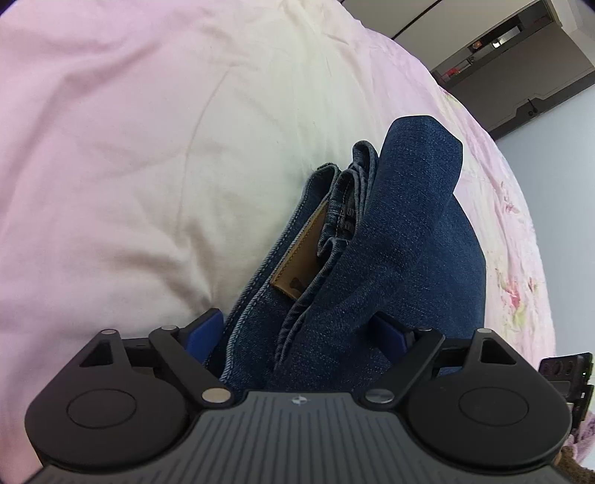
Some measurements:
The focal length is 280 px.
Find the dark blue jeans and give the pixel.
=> 402,238
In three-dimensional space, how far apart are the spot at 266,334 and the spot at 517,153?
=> About 278 cm
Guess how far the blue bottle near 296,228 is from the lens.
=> No blue bottle in this image
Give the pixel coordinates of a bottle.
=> Bottle not found
